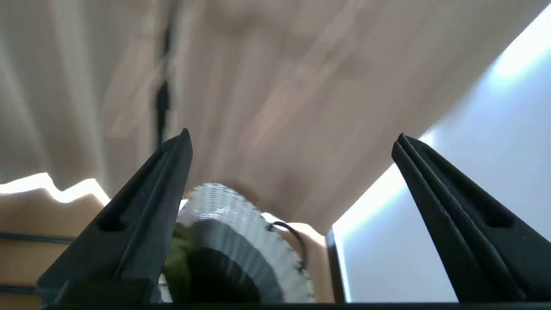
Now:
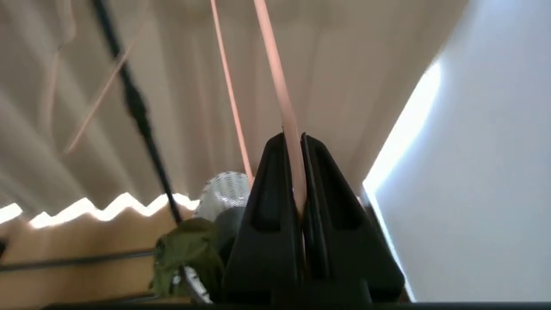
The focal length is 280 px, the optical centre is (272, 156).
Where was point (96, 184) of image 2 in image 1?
[65, 160]
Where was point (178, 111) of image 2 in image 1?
[180, 111]
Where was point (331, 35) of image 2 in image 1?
[344, 83]
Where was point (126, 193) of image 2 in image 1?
[94, 179]
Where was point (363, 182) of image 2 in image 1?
[333, 224]
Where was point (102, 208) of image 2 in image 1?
[61, 189]
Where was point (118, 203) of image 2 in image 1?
[81, 187]
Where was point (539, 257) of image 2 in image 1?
out of view
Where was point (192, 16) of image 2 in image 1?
[227, 29]
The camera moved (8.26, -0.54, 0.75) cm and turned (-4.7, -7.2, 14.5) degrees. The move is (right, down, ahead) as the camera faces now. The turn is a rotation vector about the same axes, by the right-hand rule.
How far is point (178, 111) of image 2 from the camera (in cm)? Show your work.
In image 1: (180, 111)
Lens distortion: small
Without the rotation = (180, 111) rotated by (4.7, 7.2, -14.5) degrees = (205, 109)
Parallax in x = 205 - 178 = 27 px
Pixels from centre = 205 - 272 = -67 px
Depth = (focal length · move right - pixels from centre · move ahead) / parallax = (280 · 8.26 - (-67) · 0.75) / 27 = (2312.8 - (-50.25)) / 27 = 2363.05 / 27 = 87.5 cm
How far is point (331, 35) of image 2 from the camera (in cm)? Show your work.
In image 1: (344, 83)
Lens distortion: small
Without the rotation = (344, 83) rotated by (4.7, 7.2, -14.5) degrees = (360, 33)
Parallax in x = 360 - 331 = 29 px
Pixels from centre = 360 - 272 = 88 px
Depth = (focal length · move right - pixels from centre · move ahead) / parallax = (280 · 8.26 - 88 · 0.75) / 29 = (2312.8 - 66) / 29 = 2246.8 / 29 = 77.5 cm
